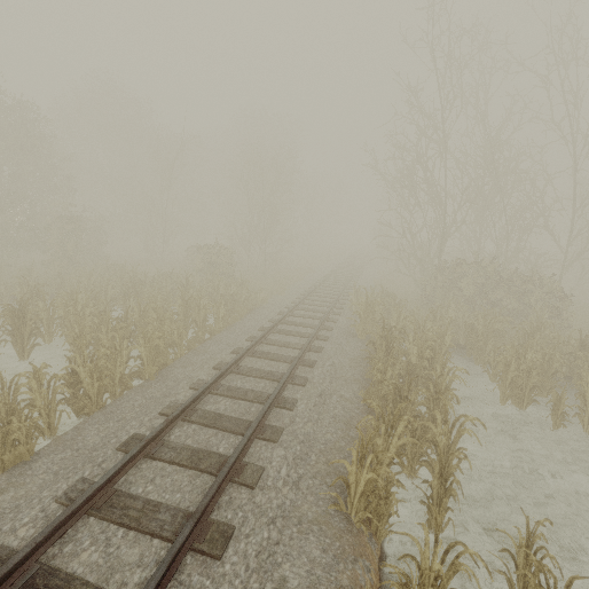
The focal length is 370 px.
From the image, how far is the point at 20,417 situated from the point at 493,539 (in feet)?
28.2

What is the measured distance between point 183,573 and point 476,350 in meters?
12.0

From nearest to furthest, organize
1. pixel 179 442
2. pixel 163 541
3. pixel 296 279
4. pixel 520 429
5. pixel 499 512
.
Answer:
pixel 163 541
pixel 179 442
pixel 499 512
pixel 520 429
pixel 296 279

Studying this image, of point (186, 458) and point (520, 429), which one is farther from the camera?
point (520, 429)

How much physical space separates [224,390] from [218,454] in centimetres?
230

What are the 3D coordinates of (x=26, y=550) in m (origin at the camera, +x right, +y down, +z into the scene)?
(-3.01, 2.86, 4.12)

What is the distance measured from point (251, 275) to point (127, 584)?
23403mm

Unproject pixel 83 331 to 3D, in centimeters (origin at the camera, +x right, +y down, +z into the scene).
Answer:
(-614, 106, 1028)

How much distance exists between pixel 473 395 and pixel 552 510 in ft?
14.1

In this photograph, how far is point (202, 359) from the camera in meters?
10.7

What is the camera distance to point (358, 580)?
16.2 ft

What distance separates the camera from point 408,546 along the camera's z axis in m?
6.27

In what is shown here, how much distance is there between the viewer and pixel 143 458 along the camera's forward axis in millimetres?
6129

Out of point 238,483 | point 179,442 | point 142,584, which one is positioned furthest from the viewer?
point 179,442

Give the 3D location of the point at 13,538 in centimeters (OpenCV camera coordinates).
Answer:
(-347, 298, 449)

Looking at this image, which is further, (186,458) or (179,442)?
(179,442)

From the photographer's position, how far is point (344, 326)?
587 inches

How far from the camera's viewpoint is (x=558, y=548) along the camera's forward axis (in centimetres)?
655

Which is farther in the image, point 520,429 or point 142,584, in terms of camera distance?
point 520,429

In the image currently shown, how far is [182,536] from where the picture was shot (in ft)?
14.9

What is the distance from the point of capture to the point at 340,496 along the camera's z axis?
6073mm

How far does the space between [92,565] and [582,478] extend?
29.9ft
